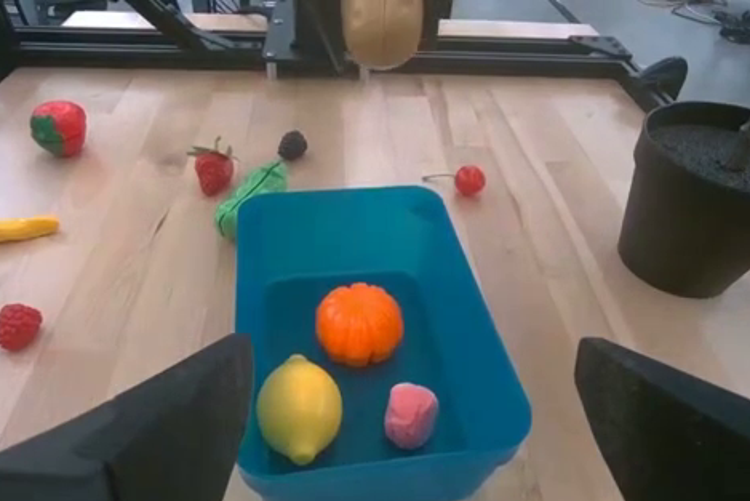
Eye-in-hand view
- For a 9 centimetres opening, is the orange pumpkin at (359, 322) narrow enough?
- yes
- How far away from the viewer does the orange pumpkin at (359, 322) sit? (Unit: cm) No need to be exact.
- I'd say 30 centimetres.
